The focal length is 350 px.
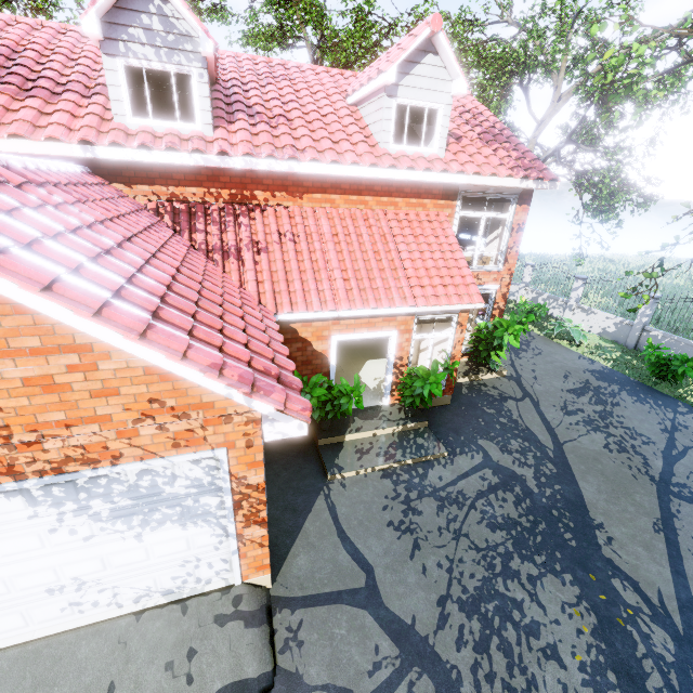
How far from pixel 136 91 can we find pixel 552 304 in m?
20.7

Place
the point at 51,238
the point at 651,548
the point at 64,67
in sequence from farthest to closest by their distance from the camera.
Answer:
the point at 64,67 > the point at 651,548 > the point at 51,238

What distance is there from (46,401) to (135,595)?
3278 millimetres

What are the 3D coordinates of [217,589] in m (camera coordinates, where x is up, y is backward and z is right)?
(-3.58, -5.10, -1.90)

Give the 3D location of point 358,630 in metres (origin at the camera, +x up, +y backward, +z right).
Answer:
(-4.11, -5.01, 0.18)

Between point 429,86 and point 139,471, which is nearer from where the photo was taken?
point 139,471

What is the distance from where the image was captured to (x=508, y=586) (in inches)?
224

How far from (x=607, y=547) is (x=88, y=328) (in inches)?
345

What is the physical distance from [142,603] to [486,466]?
7091 millimetres

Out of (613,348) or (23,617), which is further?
(613,348)

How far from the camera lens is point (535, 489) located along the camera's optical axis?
7.62 metres

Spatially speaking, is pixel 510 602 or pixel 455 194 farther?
pixel 455 194

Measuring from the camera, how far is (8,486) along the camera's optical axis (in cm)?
353

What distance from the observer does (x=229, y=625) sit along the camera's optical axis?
15.7 ft

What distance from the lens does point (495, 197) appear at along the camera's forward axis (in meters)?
10.6

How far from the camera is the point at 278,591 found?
5438mm

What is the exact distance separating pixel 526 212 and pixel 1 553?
13.8 metres

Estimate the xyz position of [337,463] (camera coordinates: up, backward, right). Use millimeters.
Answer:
(-2660, -7844, -208)

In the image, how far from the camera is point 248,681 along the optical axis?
438cm

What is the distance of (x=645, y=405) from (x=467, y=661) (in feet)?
34.4

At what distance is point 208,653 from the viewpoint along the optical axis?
4523 mm

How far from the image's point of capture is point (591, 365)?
13.7m

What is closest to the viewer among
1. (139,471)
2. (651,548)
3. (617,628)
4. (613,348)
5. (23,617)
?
(139,471)
